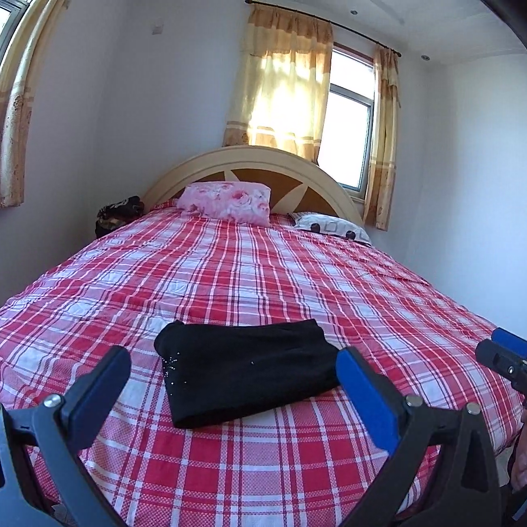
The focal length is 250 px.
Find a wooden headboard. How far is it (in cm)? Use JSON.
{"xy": [301, 187], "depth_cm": 185.0}
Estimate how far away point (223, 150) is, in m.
1.738
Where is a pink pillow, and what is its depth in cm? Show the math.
Location: (243, 202)
Opposite edges: (182, 194), (269, 205)
Apparent size = √((269 - 182)² + (205 - 194)²) = 88 px
Real size ≈ 53.7 cm
Distance = focal length · real size / apparent size = 250 · 53.7 / 88 = 152.6 cm
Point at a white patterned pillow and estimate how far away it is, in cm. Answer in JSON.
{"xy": [321, 223], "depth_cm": 160.7}
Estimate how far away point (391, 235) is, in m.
2.051
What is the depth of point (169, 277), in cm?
61.9
